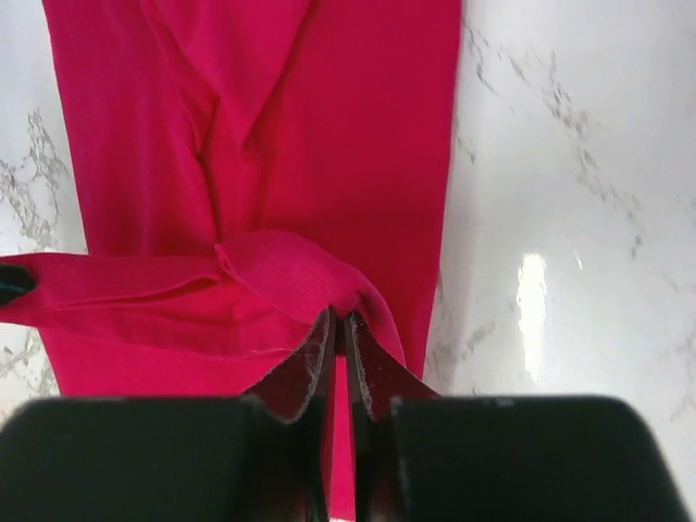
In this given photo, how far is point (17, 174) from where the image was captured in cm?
29.4

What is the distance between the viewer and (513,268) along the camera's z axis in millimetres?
212

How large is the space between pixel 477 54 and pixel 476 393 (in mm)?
172

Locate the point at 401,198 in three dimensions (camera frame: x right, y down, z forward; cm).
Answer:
(2.8, -3.2, 21.6)

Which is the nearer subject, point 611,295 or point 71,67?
point 611,295

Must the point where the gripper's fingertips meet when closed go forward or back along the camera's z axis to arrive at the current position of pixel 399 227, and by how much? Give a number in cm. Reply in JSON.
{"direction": "forward", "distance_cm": 6.9}

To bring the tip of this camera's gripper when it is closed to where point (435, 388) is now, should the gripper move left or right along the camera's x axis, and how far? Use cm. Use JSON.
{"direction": "right", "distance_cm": 5.2}

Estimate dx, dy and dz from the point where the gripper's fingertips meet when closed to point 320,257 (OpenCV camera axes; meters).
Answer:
(-0.009, -0.023, 0.031)

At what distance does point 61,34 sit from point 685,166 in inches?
13.47

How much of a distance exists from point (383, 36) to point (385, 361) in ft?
0.550

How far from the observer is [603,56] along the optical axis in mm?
184

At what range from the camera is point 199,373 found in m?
0.249

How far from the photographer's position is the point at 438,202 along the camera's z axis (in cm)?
21.3

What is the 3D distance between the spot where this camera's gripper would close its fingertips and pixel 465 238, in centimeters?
9.8

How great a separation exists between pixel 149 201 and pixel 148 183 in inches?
0.43

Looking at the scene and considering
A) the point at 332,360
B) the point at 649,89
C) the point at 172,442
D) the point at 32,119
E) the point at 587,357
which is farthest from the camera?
the point at 32,119

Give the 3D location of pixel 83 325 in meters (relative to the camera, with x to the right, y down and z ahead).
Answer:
(-0.141, 0.034, 0.225)

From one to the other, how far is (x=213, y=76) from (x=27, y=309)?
14.9cm

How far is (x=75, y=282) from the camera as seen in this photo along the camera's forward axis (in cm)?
21.5

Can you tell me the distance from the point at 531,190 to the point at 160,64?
0.209 meters

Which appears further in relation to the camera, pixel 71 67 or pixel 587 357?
pixel 71 67

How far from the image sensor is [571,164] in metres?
0.196

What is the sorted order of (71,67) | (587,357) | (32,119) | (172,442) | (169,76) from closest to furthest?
(172,442) → (587,357) → (169,76) → (71,67) → (32,119)

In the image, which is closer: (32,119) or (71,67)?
(71,67)

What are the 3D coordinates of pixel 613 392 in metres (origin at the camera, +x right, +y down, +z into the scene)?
(0.134, 0.065, 0.210)

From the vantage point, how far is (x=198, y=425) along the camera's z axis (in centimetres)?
3.3

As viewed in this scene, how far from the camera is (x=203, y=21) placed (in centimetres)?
21.4
